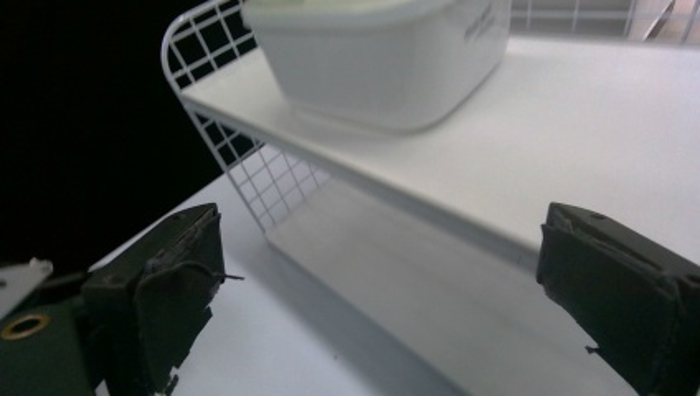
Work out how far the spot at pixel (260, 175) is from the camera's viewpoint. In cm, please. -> Maybe 54.6 centimeters.
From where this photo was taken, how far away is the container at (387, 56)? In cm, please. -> 14.7 centimeters from the camera.
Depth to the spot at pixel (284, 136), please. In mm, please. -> Roughly 209 millimeters.
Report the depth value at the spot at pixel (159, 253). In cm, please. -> 6.9 centimeters or so.
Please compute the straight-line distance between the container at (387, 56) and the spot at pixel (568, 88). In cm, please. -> Somewhere around 9.7 centimeters.
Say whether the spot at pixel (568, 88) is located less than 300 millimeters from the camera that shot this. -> yes
